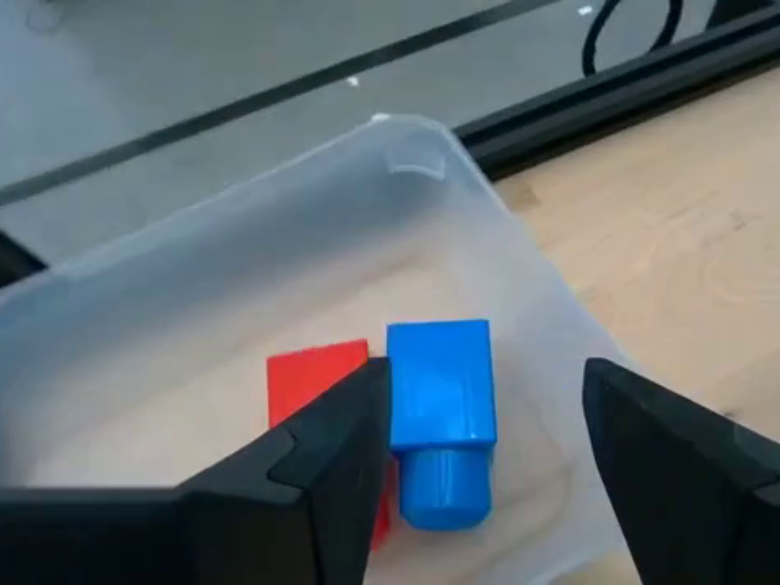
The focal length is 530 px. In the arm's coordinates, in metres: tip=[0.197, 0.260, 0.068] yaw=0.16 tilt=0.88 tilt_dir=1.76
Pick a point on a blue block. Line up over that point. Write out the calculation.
Blue block: at (441, 398)
Going straight down, the gripper lands at: (479, 442)
Offset right in the image ≈ -0.010 m
Offset up in the image ≈ 0.012 m
Image right, in the arm's axes = (cos(yaw), sin(yaw)) = (cos(0.16), sin(0.16)) = (0.987, 0.159)
Image up, in the arm's axes = (-sin(yaw), cos(yaw)) = (-0.159, 0.987)
Move = offset right × image right + offset up × image up = -0.010 × (0.987, 0.159) + 0.012 × (-0.159, 0.987) = (-0.012, 0.010) m
Goal = tip + move = (0.197, 0.260) + (-0.012, 0.010) = (0.185, 0.270) m
Length of the move = √((-0.012)² + 0.010²) = 0.016 m
Already lined up (within 0.02 m)? 0.016 < 0.02, so yes
